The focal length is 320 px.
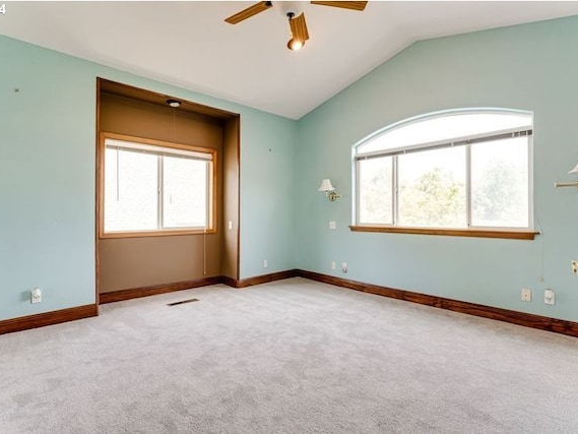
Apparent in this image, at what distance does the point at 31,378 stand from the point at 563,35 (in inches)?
219

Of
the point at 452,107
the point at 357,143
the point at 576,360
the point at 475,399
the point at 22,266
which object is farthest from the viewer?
the point at 357,143

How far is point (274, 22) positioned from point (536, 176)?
325cm

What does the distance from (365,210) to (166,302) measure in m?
3.21

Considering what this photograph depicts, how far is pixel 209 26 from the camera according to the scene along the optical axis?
11.1ft

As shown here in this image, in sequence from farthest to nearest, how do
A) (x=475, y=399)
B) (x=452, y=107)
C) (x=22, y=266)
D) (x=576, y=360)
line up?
(x=452, y=107) → (x=22, y=266) → (x=576, y=360) → (x=475, y=399)

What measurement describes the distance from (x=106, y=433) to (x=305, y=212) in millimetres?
4415

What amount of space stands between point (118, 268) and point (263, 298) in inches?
80.1

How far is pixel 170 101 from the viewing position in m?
4.46

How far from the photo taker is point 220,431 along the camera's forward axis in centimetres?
177

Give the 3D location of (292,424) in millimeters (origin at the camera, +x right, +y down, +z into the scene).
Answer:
(16, 1196, 1833)

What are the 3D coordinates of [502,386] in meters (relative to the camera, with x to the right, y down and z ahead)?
(1.48, 1.18, 2.24)

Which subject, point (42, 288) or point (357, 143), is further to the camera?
point (357, 143)

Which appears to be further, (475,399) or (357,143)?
(357,143)

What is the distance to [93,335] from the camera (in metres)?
3.06

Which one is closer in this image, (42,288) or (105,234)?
(42,288)

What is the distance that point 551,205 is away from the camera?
10.8 feet

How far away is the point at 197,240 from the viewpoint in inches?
203

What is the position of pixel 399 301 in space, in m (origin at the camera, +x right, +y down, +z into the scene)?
(1.51, 1.15, 4.37)

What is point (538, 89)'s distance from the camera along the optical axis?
336 centimetres

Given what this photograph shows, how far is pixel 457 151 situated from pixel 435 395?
3030 mm

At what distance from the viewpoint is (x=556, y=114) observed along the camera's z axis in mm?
3265

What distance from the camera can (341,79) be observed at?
4.87 metres
